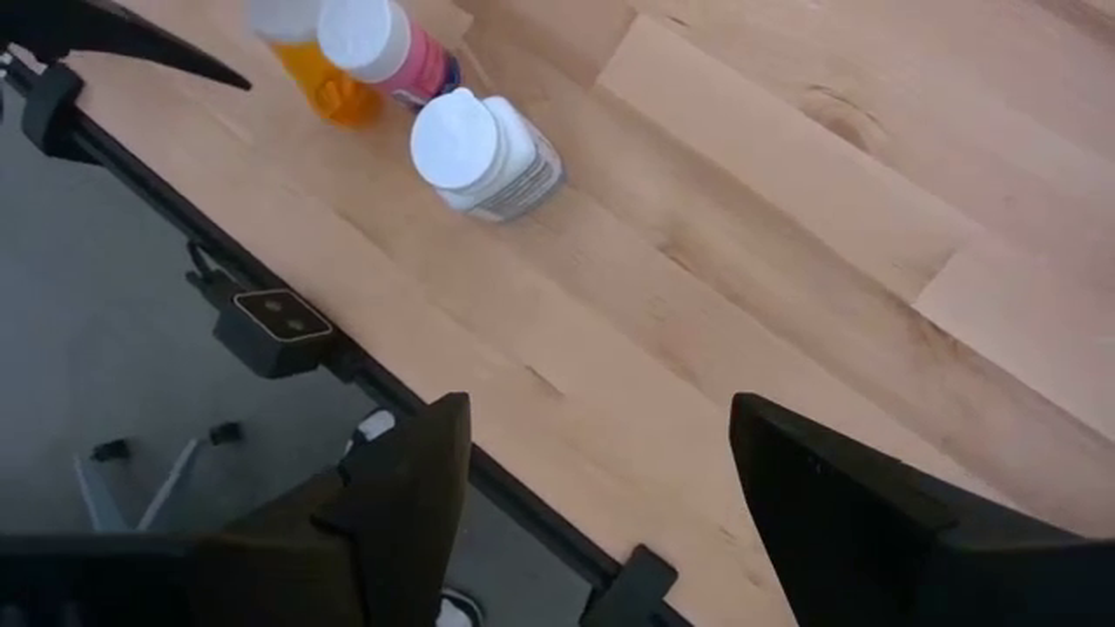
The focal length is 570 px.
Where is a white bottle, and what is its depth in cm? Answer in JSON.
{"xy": [485, 157], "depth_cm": 22.8}
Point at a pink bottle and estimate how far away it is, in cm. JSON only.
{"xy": [373, 42], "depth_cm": 24.4}
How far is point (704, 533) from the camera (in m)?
0.298
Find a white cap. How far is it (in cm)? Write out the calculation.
Location: (455, 133)
Endpoints: (421, 175), (487, 108)
Apparent span = sqrt((487 - 421)**2 + (175 - 108)**2) = 94 px
True span ~ 3.9 cm
Distance = focal length * true span / apparent span = 570 * 3.9 / 94 = 23.6 cm
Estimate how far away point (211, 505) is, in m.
1.426
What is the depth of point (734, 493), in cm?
29.2
